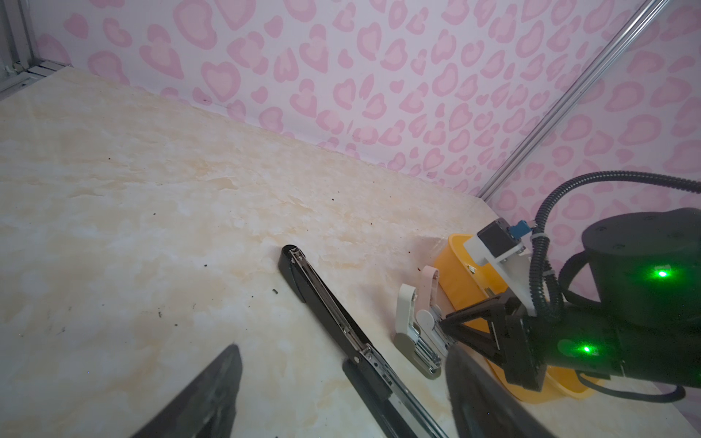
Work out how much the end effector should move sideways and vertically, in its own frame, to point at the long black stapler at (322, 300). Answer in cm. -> 1.8 centimeters to the left and 10.9 centimeters down.
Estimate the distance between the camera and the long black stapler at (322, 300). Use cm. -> 27.1 centimeters.
